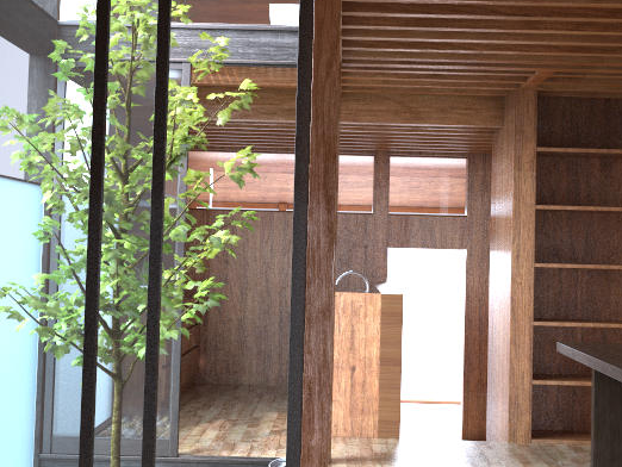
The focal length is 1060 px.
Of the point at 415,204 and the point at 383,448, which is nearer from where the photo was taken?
the point at 383,448

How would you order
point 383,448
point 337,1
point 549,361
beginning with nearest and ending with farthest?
1. point 337,1
2. point 383,448
3. point 549,361

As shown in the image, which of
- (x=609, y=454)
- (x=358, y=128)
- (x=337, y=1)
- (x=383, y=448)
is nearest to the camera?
(x=337, y=1)

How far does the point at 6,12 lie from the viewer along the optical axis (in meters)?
4.06

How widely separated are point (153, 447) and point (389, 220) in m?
5.58

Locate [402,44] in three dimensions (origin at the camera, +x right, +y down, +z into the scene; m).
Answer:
(0.49, -1.01, 5.61)

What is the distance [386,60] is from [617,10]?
1547mm

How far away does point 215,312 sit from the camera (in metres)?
9.43

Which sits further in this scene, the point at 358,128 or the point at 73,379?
the point at 358,128

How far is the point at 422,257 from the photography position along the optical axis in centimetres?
1159

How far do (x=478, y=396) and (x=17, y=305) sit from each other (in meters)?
6.02

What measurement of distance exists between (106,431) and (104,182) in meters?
0.95

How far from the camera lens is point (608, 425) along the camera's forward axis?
5.94 meters

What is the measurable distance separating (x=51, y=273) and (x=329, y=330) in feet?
3.53

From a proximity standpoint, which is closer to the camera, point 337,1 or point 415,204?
point 337,1

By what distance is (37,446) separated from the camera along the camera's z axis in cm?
403

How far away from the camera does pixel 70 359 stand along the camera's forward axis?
13.2 feet

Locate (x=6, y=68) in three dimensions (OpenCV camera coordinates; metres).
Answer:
(-1.17, -0.63, 4.06)

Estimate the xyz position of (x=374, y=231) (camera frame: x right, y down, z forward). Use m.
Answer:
(0.57, -0.02, 9.39)

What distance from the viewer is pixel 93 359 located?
158 inches

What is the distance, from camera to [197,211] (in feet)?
31.0

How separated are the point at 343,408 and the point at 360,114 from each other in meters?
2.01

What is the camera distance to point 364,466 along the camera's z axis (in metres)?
5.98
